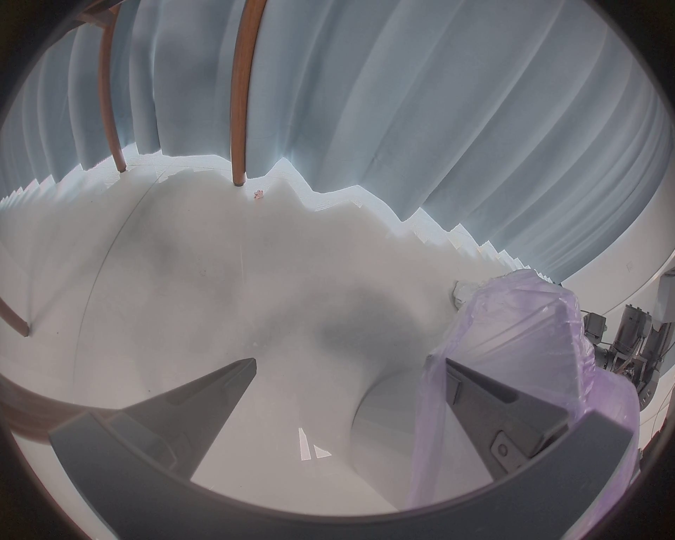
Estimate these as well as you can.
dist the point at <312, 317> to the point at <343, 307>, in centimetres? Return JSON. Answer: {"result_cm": 5.5}
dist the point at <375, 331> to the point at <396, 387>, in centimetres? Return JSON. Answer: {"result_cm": 9.7}
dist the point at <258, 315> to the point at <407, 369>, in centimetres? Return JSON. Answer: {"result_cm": 25.2}
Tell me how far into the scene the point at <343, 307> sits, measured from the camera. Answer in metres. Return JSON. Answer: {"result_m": 0.291}
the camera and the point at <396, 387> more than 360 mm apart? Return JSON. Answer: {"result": false}
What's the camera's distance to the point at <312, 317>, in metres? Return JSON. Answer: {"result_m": 0.265}
